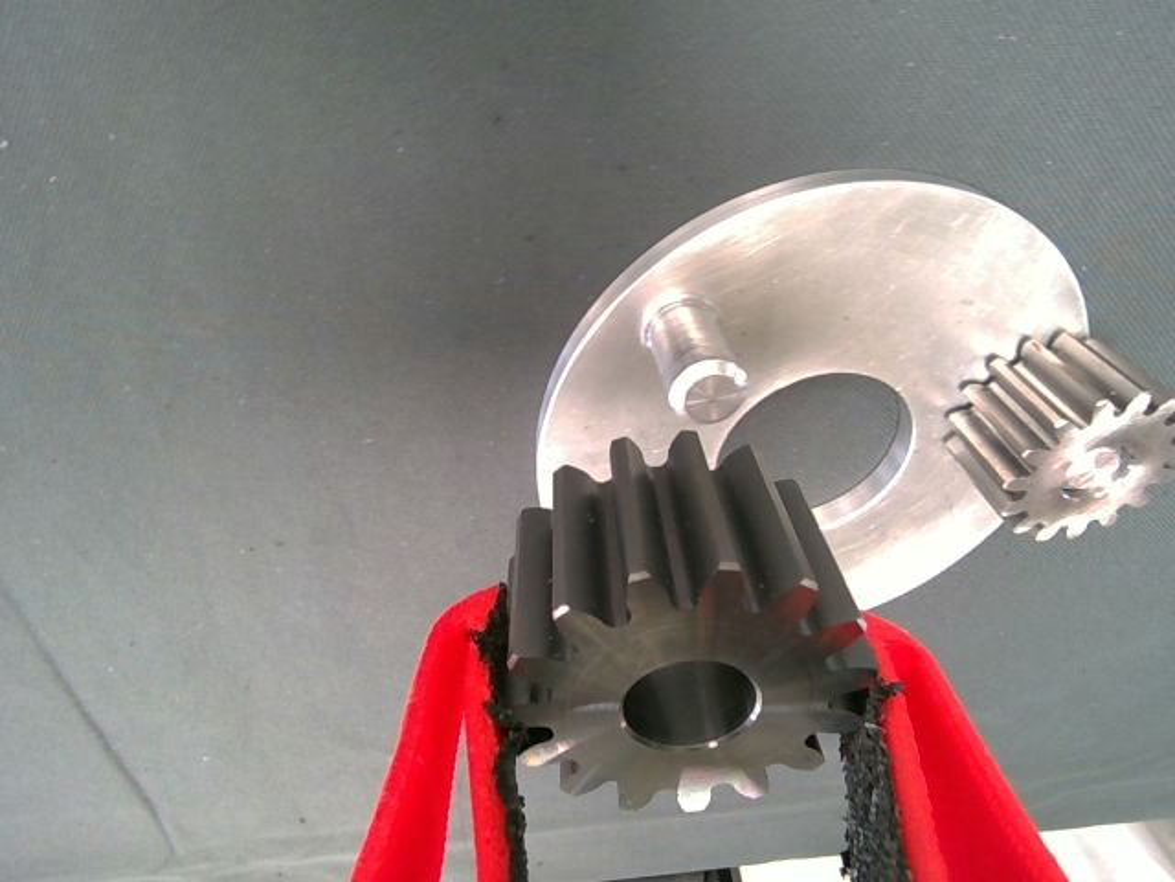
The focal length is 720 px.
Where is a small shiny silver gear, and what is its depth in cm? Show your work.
Location: (1062, 440)
Edge pixels: (994, 358), (1132, 506)
Size in pixels = √((1132 − 994)² + (506 − 358)²) = 202 px
True size ≈ 4.4 cm
Depth = focal length × true size / size in pixels = 720 × 4.4 / 202 = 15.7 cm
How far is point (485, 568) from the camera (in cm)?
19.3
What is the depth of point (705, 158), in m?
0.134
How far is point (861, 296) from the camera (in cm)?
14.7
